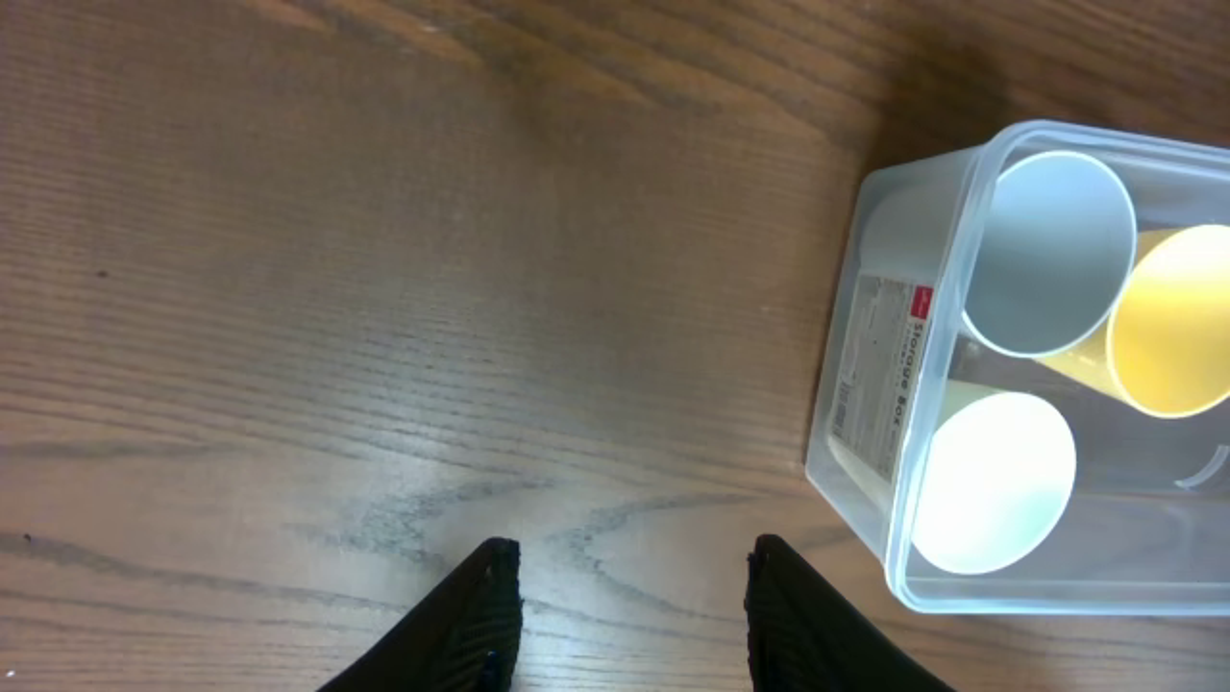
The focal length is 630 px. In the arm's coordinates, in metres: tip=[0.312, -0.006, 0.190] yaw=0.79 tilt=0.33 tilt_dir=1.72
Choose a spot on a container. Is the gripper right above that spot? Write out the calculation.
Container: at (1129, 558)
Where the gripper would land: (531, 338)
Offset right in the picture ≈ 0.371 m
Offset up in the picture ≈ -0.149 m
Picture right, in the arm's axes = (cos(yaw), sin(yaw)) = (cos(0.79), sin(0.79)) = (0.704, 0.710)
Picture up, in the arm's axes = (-sin(yaw), cos(yaw)) = (-0.710, 0.704)
Move = offset right × picture right + offset up × picture up = 0.371 × (0.704, 0.710) + (-0.149) × (-0.710, 0.704) = (0.367, 0.159) m
Target = tip + move = (0.312, -0.006) + (0.367, 0.159) = (0.679, 0.153) m
Distance to move = √(0.367² + 0.159²) = 0.400 m
Lined up (within 0.02 m)? 0.400 ≥ 0.02, so no
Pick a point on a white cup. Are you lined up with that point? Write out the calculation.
White cup: at (1002, 458)
Where the gripper would land: (531, 338)
Offset right in the picture ≈ 0.179 m
Offset up in the picture ≈ -0.038 m
Picture right, in the arm's axes = (cos(yaw), sin(yaw)) = (cos(0.79), sin(0.79)) = (0.704, 0.710)
Picture up, in the arm's axes = (-sin(yaw), cos(yaw)) = (-0.710, 0.704)
Move = offset right × picture right + offset up × picture up = 0.179 × (0.704, 0.710) + (-0.038) × (-0.710, 0.704) = (0.153, 0.100) m
Target = tip + move = (0.312, -0.006) + (0.153, 0.100) = (0.465, 0.094) m
Distance to move = √(0.153² + 0.100²) = 0.183 m
Lined up (within 0.02 m)? 0.183 ≥ 0.02, so no
